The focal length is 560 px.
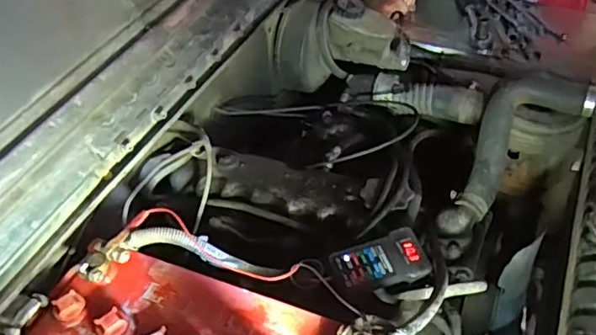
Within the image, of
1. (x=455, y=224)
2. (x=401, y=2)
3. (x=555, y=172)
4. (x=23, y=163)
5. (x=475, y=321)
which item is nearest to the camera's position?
(x=23, y=163)

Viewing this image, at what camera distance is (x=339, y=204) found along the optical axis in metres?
0.841

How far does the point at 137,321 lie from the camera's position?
612mm

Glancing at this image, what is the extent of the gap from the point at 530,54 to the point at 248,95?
573 mm

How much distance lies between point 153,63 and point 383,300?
18.00 inches

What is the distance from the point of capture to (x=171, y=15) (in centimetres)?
85.0

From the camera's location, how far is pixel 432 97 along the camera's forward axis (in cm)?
101.5

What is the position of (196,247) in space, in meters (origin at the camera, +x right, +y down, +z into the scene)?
(-0.121, 0.096, 0.674)

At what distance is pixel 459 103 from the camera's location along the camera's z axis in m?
1.000

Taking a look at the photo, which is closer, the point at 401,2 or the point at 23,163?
the point at 23,163

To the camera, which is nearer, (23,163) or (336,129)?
(23,163)

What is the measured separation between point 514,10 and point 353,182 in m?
0.648

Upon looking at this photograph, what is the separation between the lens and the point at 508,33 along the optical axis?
1176 mm

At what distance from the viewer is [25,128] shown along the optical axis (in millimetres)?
654

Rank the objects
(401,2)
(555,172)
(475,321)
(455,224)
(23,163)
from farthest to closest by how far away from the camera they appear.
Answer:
(401,2), (555,172), (475,321), (455,224), (23,163)

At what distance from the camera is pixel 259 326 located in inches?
23.28

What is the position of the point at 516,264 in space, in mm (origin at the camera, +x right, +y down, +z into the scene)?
(309, 138, 797)

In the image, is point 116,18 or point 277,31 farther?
point 277,31

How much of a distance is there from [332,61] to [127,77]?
1.502ft

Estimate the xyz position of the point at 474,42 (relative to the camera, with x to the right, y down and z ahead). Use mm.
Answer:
(365, -258, 1164)

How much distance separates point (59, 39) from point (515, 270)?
687 mm

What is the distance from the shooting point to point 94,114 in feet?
2.393

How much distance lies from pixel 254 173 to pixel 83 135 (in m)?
0.286
